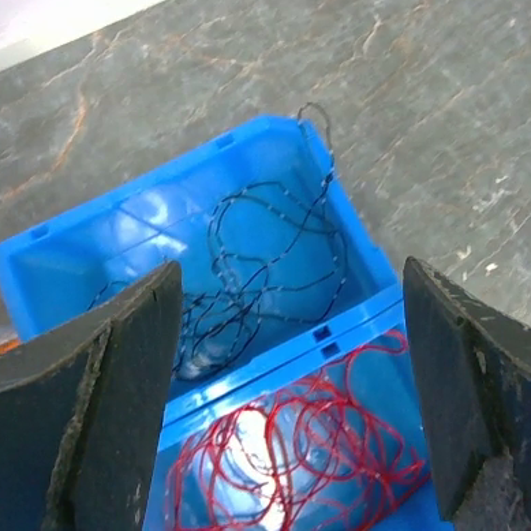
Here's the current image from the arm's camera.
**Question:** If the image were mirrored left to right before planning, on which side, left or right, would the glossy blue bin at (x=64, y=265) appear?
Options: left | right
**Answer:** right

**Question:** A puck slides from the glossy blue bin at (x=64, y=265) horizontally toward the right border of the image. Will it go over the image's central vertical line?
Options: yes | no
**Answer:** yes

